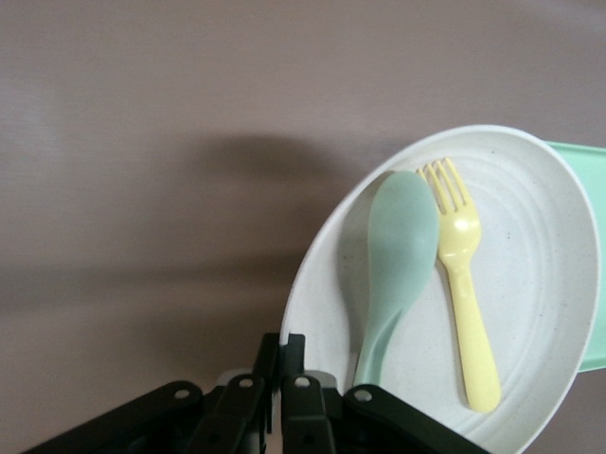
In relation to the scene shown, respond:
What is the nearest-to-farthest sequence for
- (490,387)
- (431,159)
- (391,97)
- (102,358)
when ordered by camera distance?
1. (431,159)
2. (490,387)
3. (102,358)
4. (391,97)

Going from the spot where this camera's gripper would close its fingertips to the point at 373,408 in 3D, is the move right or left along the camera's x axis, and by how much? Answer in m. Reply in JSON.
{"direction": "right", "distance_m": 0.030}

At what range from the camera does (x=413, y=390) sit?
0.646 feet

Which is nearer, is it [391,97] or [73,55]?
[73,55]

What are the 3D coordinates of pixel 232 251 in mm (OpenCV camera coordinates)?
(-56, 15, 282)

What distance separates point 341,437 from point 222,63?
0.237 m

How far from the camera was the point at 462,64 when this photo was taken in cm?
31.3

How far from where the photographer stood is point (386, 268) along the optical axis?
16.3 centimetres

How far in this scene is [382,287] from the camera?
0.165m

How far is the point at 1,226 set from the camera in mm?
230

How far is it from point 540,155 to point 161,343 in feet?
0.897

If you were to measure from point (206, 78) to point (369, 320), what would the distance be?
0.193m

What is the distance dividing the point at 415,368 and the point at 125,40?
262mm

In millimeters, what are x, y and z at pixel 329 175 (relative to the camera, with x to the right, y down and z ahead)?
(19, -45, 295)

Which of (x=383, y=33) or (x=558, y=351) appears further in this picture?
(x=383, y=33)

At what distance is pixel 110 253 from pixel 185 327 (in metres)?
0.078

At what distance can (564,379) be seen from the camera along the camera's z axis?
20.5cm

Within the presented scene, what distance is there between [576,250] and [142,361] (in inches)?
11.68

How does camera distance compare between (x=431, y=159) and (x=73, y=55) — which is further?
(x=73, y=55)

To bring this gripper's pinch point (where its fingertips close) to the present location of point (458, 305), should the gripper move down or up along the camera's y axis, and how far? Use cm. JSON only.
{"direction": "up", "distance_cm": 2.3}

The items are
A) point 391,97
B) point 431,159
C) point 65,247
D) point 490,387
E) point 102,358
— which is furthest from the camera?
point 391,97

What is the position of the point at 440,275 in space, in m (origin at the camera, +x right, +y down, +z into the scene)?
(0.070, 0.023, 0.191)

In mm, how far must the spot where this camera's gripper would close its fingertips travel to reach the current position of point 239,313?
137

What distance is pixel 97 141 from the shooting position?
0.237 metres

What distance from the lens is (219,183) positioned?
0.268m

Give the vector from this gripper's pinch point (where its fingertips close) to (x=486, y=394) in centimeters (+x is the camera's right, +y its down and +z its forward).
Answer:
(10.8, 2.6, 3.2)

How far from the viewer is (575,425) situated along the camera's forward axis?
0.432 metres
